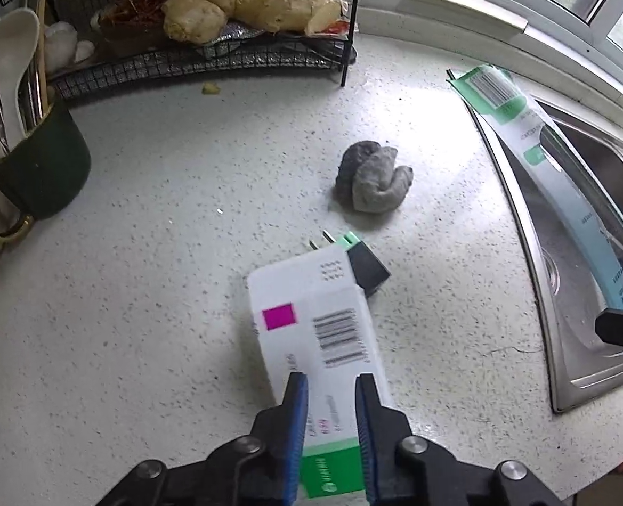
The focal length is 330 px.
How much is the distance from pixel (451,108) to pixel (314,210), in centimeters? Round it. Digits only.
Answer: 23
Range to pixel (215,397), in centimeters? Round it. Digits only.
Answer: 19
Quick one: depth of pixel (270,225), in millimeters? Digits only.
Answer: 245
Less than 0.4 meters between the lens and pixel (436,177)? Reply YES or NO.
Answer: YES
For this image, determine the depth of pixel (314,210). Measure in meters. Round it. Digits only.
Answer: 0.25
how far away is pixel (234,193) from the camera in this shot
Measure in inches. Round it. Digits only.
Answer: 10
